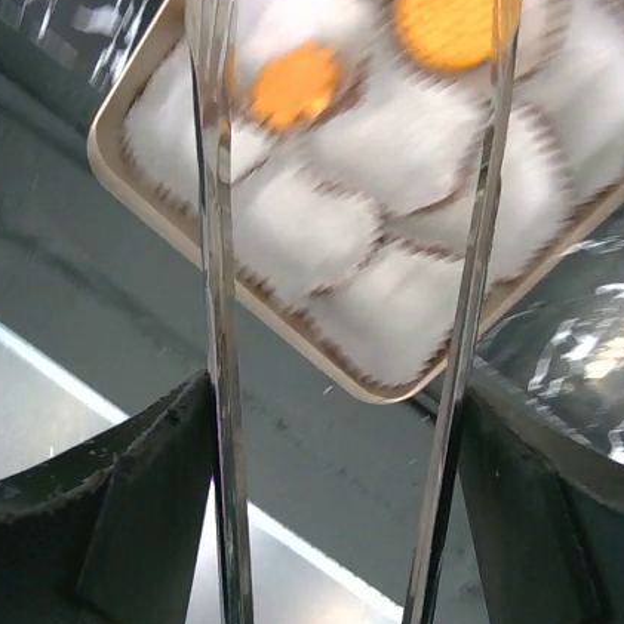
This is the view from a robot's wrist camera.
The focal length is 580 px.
Would rotating the camera to the right push the tray at [113, 168] further from the centre of view? -> yes
Would shifting the gripper to the right, as the camera sees it, shrink its sideways misalignment with the orange cookie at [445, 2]? -> yes
Which side of the photo is the tray at [113, 168] not on, right or left? -> right
For 'the gripper does not have the orange cookie on its ___ side' to be accurate in the camera view, which word goes in the blank, left or right? -> left
